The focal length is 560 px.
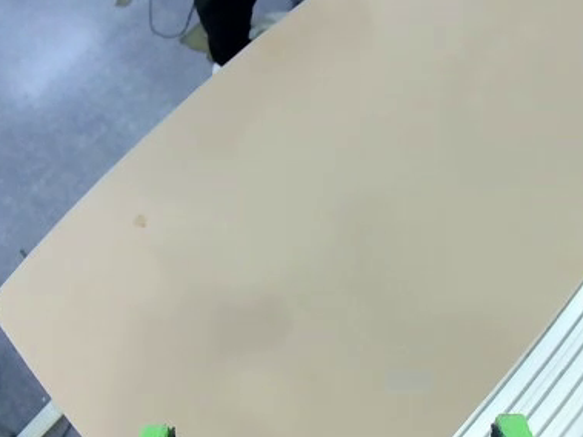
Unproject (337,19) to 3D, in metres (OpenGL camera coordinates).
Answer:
(0.070, 0.322, -0.861)

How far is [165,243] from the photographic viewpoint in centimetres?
75.0

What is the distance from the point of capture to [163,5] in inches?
83.67

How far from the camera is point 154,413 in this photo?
66.6cm

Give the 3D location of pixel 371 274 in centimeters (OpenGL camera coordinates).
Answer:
(10.0, -7.0, -69.6)

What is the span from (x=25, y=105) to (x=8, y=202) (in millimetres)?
420

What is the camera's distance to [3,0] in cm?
232.9

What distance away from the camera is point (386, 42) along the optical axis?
2.725ft

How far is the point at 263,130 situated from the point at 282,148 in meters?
0.043

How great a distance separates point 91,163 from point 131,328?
4.327 ft

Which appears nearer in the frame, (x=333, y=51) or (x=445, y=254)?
(x=445, y=254)

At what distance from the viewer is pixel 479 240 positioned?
694 mm

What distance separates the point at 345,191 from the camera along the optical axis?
74.3cm

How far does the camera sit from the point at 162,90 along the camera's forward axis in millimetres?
1960

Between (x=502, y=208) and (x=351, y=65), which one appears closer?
(x=502, y=208)

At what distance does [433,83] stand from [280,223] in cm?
30.8

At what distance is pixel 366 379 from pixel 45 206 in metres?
1.560

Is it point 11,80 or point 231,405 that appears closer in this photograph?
point 231,405

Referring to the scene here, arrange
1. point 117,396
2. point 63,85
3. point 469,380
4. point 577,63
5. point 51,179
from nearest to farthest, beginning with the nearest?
point 469,380 < point 117,396 < point 577,63 < point 51,179 < point 63,85

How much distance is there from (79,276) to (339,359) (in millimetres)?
381

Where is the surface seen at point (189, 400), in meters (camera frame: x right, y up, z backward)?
(-0.130, -0.225, -0.667)

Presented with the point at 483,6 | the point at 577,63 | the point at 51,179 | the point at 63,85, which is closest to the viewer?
the point at 577,63

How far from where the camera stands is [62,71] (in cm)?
207.5
